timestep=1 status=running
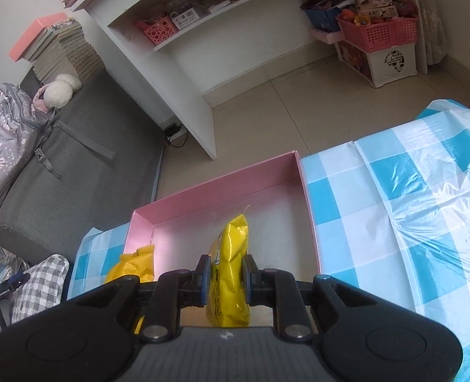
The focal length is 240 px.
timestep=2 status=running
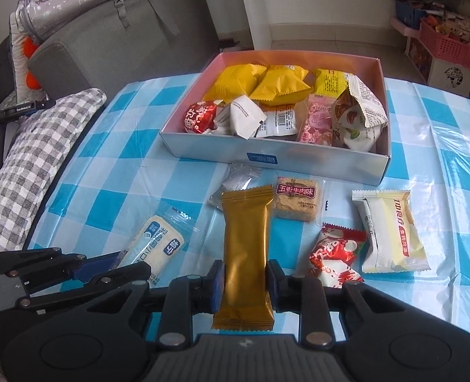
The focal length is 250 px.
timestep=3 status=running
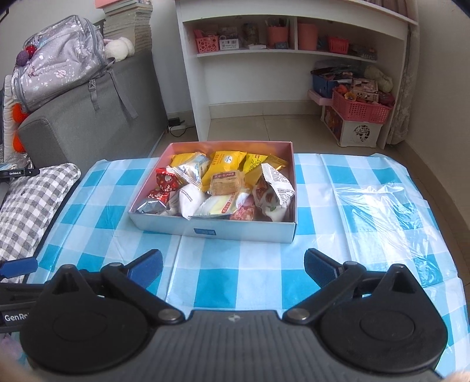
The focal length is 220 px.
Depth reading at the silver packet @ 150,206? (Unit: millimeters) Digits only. 307
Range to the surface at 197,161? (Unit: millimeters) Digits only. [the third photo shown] 355
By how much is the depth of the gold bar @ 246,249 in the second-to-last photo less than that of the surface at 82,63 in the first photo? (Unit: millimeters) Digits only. 562
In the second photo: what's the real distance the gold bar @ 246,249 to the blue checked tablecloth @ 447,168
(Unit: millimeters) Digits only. 257
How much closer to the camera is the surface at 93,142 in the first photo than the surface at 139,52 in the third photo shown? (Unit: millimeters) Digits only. 128
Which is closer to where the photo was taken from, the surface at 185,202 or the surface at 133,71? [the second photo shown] surface at 185,202
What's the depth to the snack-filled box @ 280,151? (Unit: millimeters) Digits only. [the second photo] 234
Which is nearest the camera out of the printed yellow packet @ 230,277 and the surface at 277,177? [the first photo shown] printed yellow packet @ 230,277
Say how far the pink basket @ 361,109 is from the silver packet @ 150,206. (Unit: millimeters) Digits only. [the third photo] 974
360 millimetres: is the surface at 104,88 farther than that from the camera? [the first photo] Yes.
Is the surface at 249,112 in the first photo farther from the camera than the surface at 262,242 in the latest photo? Yes.
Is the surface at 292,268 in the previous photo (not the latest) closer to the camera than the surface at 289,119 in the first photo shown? Yes.
